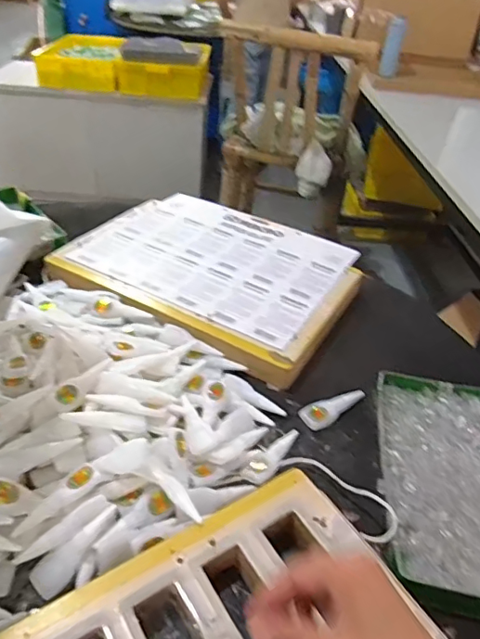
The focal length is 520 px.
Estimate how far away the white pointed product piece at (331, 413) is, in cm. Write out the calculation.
Edge pixels: (299, 418), (365, 396)
True size ~ 8.3 cm
Apparent size = sqrt((365 - 299)**2 + (418 - 396)**2) = 70 px
Depth = focal length * true size / apparent size = 520 * 8.3 / 70 = 61.7 cm
